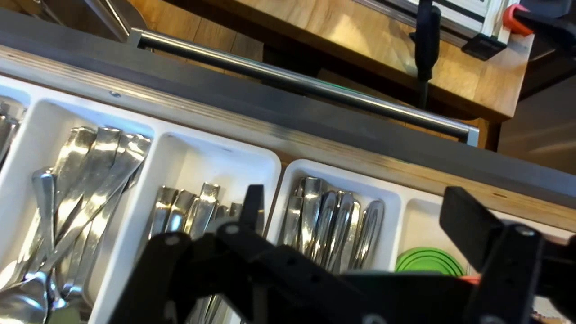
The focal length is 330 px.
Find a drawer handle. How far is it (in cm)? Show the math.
Pixel: (306, 83)
Edge pixels: (129, 34), (477, 136)
Apparent span = √((477 − 129)² + (136 − 34)²) = 363 px
Real span ≈ 32.9 cm
Distance from the camera = focal length × real span / apparent span = 330 × 32.9 / 363 = 29.9 cm
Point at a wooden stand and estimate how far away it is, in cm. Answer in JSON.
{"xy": [472, 76], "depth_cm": 43.0}
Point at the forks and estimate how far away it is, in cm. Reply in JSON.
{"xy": [317, 216], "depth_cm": 34.3}
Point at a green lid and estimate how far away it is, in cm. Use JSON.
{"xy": [429, 261], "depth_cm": 35.9}
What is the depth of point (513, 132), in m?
1.114
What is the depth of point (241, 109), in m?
0.273
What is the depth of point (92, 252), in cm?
31.8
